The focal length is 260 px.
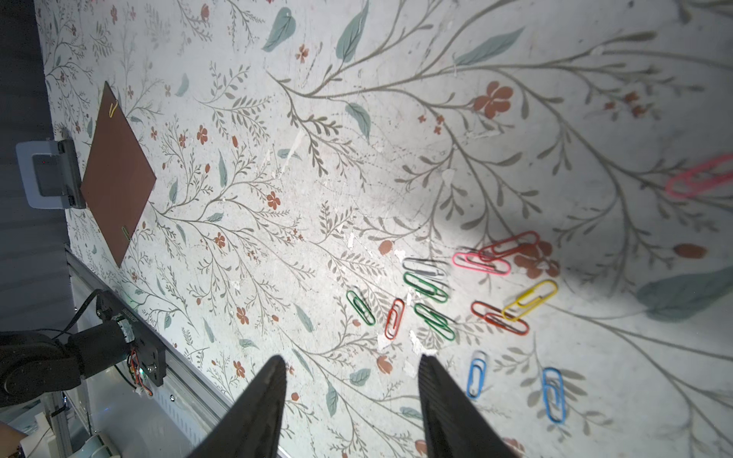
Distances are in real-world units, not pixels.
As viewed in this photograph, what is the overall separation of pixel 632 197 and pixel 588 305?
47 mm

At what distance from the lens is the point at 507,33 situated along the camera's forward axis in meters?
0.117

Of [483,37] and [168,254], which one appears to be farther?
[168,254]

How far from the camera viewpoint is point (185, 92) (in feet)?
0.805

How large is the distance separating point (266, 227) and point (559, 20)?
0.212 m

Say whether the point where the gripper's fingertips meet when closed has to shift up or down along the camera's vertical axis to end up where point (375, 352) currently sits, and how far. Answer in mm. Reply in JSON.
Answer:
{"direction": "down", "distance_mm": 34}

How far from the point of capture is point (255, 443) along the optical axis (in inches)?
2.64

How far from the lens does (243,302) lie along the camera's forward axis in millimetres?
252

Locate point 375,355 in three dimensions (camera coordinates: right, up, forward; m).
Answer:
(0.015, -0.086, 0.182)

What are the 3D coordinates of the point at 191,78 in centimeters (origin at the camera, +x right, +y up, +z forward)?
(-15.2, 12.7, 23.8)

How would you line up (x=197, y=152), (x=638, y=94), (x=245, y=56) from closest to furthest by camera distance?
(x=638, y=94) < (x=245, y=56) < (x=197, y=152)

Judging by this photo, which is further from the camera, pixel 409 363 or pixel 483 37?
pixel 409 363

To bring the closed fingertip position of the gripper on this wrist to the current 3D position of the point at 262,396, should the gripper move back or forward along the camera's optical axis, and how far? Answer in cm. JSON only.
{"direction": "back", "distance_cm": 2.3}

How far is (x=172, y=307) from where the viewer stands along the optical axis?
331mm

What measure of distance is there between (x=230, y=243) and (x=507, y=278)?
0.230m

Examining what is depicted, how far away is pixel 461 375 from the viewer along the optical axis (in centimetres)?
15.4

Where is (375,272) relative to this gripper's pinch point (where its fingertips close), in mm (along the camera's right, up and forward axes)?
(13, 21, 77)

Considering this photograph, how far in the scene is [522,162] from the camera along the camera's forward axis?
0.400 ft

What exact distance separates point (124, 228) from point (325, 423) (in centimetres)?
37.0

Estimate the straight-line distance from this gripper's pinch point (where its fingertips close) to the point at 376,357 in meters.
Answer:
0.096

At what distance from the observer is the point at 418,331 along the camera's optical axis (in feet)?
0.534

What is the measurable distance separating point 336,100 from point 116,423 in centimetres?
78.9

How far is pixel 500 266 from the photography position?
0.439 feet

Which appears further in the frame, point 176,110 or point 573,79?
point 176,110

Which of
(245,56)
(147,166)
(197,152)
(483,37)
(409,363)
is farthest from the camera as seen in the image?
(147,166)

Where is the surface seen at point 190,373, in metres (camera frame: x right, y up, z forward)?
(-0.217, -0.183, 0.339)

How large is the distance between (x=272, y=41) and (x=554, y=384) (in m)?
0.261
